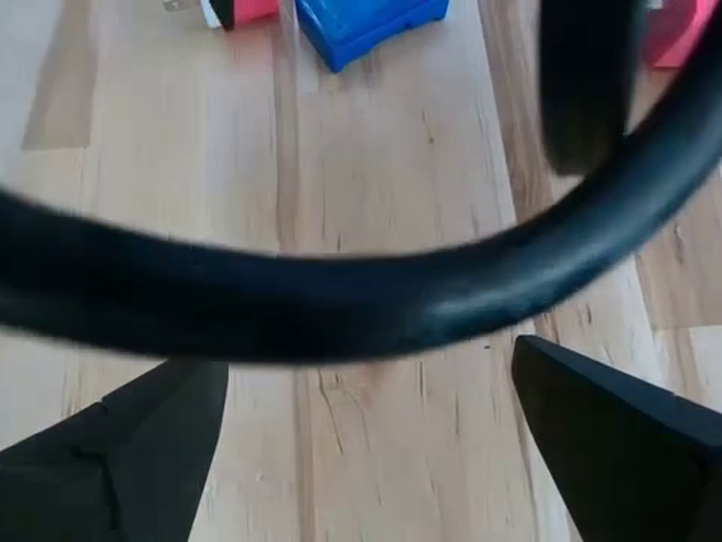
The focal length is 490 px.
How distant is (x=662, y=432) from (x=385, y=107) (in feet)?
0.598

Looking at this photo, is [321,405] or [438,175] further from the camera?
[438,175]

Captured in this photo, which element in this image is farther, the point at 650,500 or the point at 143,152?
the point at 143,152

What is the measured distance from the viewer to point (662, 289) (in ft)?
0.651

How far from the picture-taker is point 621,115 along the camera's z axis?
65 mm

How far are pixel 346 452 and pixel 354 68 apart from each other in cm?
16.7

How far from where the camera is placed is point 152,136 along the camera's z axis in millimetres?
214

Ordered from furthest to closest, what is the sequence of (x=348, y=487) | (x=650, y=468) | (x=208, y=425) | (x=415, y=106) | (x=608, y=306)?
(x=415, y=106) → (x=608, y=306) → (x=348, y=487) → (x=208, y=425) → (x=650, y=468)

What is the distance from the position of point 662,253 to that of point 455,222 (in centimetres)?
8.4

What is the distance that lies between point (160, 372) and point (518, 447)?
14.2 cm

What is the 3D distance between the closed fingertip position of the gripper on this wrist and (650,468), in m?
0.054

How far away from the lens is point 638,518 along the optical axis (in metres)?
0.072

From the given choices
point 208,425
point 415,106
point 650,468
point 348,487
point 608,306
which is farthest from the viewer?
point 415,106

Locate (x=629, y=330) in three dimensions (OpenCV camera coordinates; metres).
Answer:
(0.104, 0.023, 0.194)

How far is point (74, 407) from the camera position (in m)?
0.181

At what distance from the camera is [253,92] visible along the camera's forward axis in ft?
0.725

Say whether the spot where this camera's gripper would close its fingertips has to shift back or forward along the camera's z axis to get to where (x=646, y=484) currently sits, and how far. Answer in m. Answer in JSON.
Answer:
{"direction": "back", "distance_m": 0.039}

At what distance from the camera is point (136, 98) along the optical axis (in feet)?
0.718

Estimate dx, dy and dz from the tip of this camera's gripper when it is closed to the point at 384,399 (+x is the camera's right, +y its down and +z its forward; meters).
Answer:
(0.004, 0.030, 0.075)

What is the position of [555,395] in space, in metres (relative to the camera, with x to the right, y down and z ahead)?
(0.036, 0.023, 0.091)

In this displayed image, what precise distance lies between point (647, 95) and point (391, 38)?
0.118 metres

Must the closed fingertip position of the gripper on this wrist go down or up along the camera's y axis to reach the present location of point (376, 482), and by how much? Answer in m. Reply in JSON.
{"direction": "down", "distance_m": 0.058}

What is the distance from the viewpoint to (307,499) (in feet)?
0.572

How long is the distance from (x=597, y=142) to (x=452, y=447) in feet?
0.459

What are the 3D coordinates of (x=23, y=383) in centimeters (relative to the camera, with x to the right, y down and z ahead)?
(-13.3, 4.4, 18.3)

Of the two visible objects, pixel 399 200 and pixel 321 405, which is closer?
pixel 321 405

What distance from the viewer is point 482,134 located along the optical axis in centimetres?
21.7
